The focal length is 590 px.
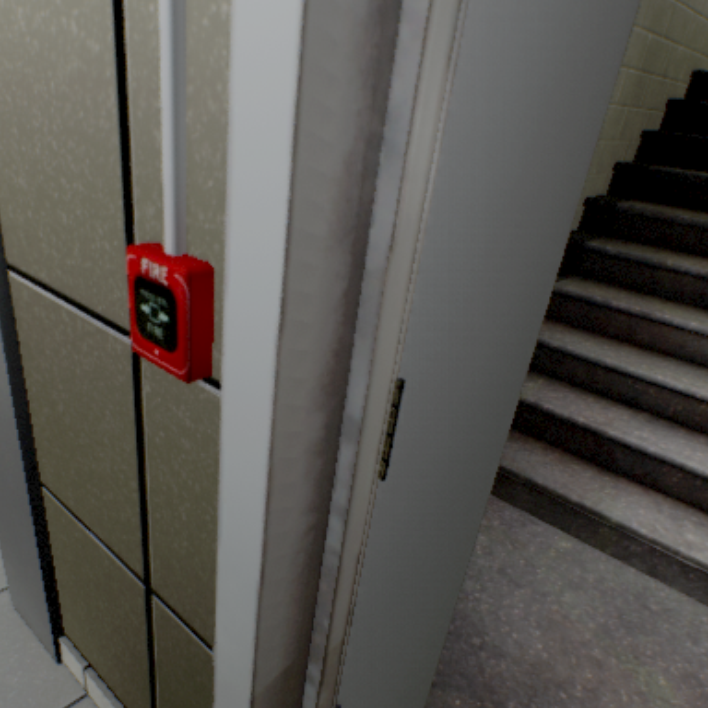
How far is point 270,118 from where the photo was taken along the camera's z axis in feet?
1.83

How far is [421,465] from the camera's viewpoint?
3.31ft

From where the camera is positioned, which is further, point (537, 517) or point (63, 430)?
point (537, 517)

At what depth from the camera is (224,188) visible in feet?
2.15

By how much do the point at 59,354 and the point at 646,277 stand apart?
2921mm

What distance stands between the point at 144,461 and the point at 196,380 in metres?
0.28

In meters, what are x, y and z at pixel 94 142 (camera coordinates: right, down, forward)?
(-0.35, -0.28, 0.79)

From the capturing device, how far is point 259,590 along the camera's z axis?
0.75 meters

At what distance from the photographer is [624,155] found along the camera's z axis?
3763mm

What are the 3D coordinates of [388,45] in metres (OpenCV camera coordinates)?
(0.03, -0.29, 0.60)

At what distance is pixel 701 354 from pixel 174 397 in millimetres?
2660

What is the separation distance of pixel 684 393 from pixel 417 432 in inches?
79.5

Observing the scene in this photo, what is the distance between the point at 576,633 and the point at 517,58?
1.75 meters

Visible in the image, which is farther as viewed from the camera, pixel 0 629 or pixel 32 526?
pixel 0 629

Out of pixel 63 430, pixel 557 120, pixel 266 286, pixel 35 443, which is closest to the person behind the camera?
pixel 266 286

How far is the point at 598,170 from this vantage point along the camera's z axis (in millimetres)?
3524

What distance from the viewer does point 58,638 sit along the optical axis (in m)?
1.45

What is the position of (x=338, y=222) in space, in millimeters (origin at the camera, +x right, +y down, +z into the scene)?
(-20, -132, 632)

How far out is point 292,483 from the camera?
73cm

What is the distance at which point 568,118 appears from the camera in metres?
0.91

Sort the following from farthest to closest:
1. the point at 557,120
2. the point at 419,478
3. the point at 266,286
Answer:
the point at 419,478 > the point at 557,120 > the point at 266,286

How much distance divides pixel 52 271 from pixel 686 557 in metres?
2.16

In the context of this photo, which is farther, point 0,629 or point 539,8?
point 0,629
